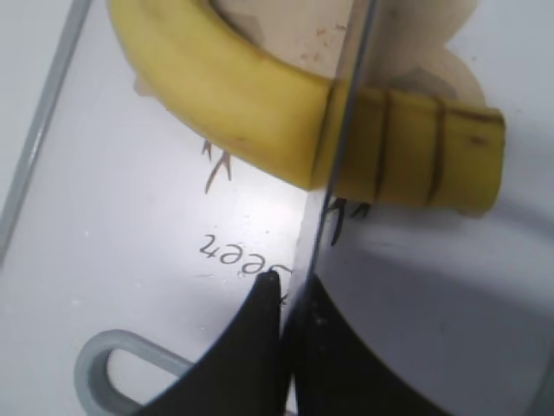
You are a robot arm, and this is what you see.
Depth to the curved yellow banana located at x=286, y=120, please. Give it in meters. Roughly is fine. Roughly 0.13 meters.
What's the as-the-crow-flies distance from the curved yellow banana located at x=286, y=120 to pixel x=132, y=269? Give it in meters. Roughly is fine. Roughly 0.09 meters.
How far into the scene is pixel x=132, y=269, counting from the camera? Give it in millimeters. Roughly 175 millimeters.
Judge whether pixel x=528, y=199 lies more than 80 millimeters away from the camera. Yep.
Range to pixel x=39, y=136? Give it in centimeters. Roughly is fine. Roughly 18 centimeters.
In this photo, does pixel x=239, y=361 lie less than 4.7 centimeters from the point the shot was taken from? Nope.
